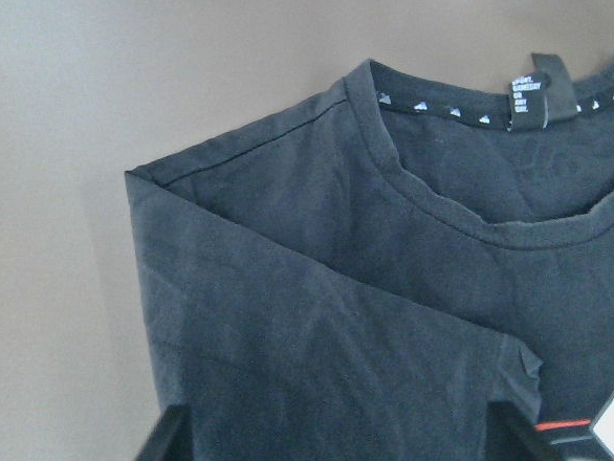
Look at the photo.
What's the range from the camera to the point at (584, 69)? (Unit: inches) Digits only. 12.3
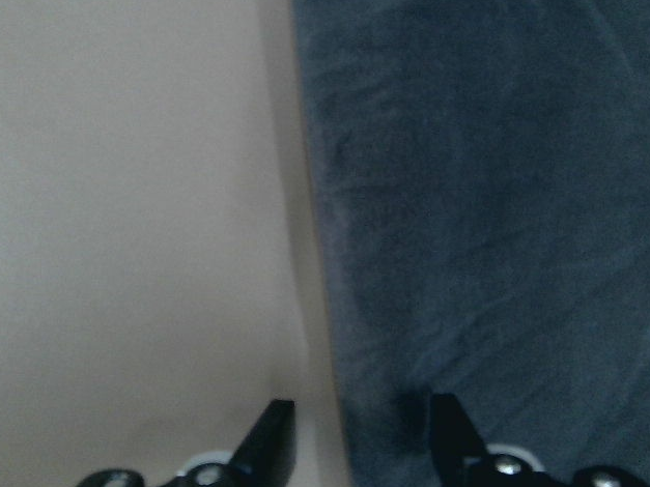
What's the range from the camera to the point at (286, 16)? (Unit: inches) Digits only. 6.1
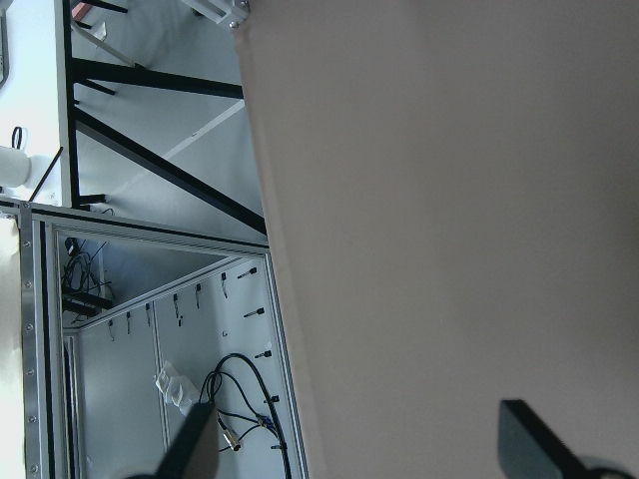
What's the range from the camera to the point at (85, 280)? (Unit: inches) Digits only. 76.5
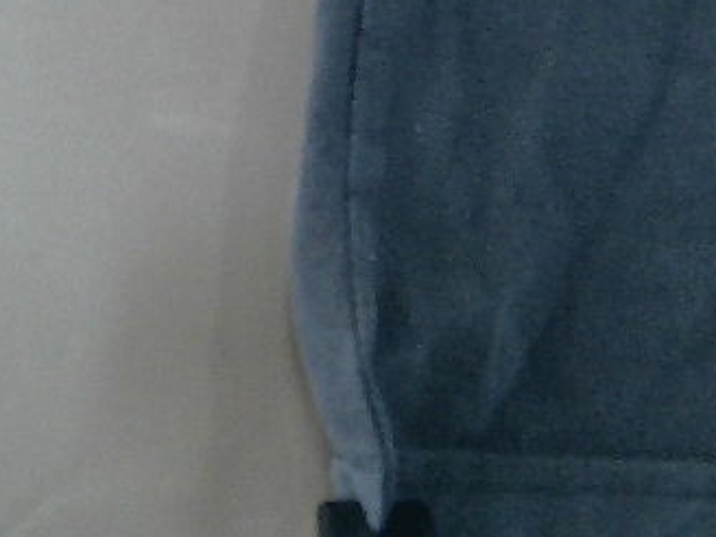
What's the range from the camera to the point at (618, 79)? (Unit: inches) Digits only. 6.7
